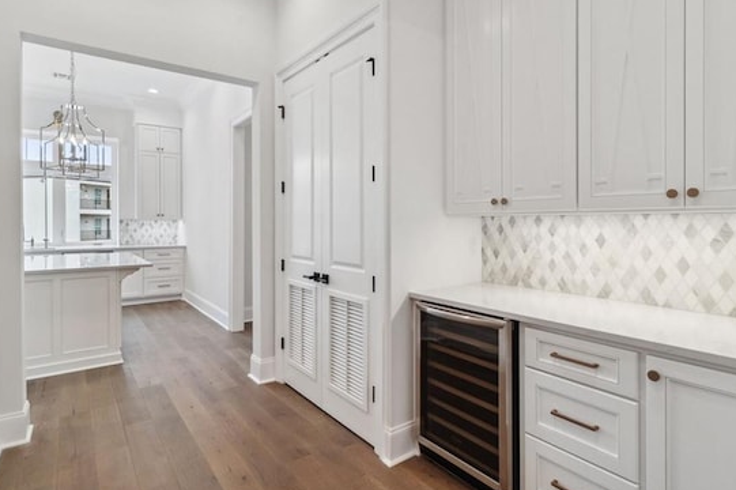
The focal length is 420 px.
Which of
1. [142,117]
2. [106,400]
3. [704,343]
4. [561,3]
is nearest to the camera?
[704,343]

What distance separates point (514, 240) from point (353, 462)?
1559 millimetres

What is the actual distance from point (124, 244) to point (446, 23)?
6.59m

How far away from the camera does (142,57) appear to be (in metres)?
2.84

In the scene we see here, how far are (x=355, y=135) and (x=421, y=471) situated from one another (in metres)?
1.89

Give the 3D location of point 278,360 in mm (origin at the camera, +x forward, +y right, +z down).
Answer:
(3472, -730, 934)

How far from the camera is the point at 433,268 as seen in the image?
2.45 metres

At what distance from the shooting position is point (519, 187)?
6.74 feet

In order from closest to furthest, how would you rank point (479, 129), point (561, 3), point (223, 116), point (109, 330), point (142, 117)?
point (561, 3)
point (479, 129)
point (109, 330)
point (223, 116)
point (142, 117)

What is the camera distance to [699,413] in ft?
4.36

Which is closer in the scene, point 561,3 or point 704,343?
point 704,343

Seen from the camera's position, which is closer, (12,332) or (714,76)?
(714,76)

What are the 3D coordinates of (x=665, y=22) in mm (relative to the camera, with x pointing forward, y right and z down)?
(1534, 1117, -834)

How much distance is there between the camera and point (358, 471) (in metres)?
2.24

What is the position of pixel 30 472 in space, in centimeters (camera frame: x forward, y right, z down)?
(227, -177, 119)

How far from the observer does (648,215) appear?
1942 millimetres

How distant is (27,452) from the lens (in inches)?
97.3

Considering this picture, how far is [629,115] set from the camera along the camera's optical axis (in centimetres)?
166

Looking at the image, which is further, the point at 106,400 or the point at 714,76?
the point at 106,400

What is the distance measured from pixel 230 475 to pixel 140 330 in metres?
3.55

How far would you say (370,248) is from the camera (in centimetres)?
242

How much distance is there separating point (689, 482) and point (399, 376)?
1.31 meters

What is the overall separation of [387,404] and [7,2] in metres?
3.18
